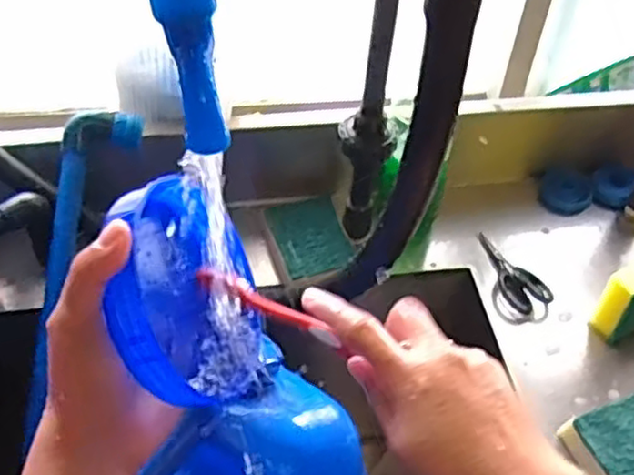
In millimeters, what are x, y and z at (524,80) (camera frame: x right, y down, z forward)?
(235, -178, 803)

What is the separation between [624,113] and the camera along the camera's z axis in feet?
2.427

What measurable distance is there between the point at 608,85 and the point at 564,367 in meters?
0.370

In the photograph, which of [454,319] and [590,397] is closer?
[590,397]

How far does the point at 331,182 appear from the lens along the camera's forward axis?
80.2 cm

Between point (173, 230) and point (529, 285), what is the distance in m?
0.416

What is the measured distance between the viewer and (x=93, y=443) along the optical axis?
32.5 cm

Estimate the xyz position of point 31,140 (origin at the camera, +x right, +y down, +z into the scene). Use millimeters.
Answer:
(-263, -89, 656)

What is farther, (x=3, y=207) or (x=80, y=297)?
(x=3, y=207)

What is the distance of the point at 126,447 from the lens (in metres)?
0.339

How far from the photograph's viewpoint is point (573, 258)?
715 millimetres

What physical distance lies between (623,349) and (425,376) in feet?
1.199

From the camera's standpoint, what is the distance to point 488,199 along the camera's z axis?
803 millimetres

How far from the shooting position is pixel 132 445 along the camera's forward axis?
0.342 meters

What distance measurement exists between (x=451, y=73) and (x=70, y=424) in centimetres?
24.5

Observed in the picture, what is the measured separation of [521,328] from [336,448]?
0.289 metres

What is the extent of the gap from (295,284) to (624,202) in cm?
37.8

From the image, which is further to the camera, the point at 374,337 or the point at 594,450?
the point at 594,450

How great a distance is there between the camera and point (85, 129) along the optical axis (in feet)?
2.073

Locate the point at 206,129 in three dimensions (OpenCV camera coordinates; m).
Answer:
(-0.051, -0.049, 0.323)

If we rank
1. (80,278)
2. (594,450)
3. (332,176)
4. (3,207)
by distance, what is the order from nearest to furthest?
(80,278)
(594,450)
(3,207)
(332,176)

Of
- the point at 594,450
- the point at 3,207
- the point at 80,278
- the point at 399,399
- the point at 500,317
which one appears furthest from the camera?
the point at 500,317

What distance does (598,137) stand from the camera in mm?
771
